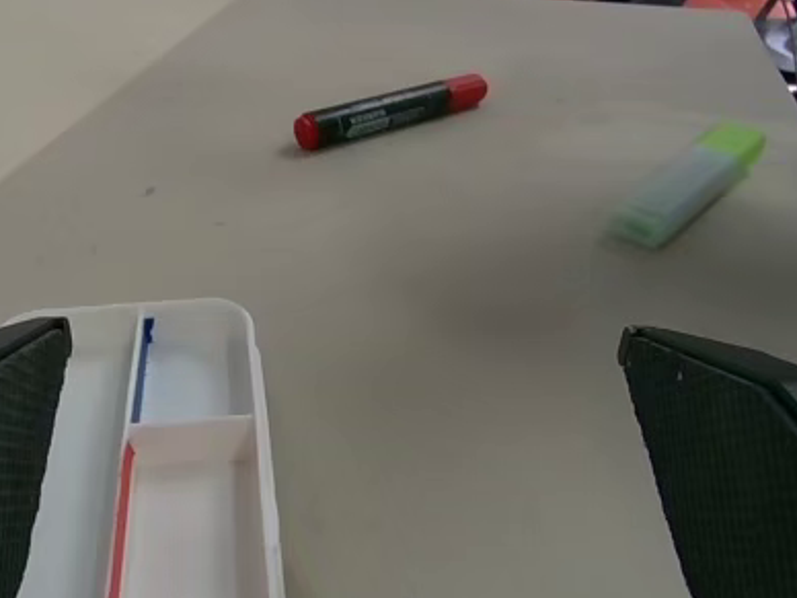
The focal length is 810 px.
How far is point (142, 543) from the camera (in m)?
0.203
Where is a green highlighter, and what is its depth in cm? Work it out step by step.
Location: (715, 163)
Edges: (671, 164), (707, 206)
Size in the image = sqrt((707 - 671)**2 + (206 - 164)**2) = 55 px
True size ~ 2.6 cm
Depth = focal length * true size / size in the image = 810 * 2.6 / 55 = 38.3 cm
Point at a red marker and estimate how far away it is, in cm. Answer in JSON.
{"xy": [346, 122], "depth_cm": 41.2}
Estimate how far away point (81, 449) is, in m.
0.231
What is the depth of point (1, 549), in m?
0.079
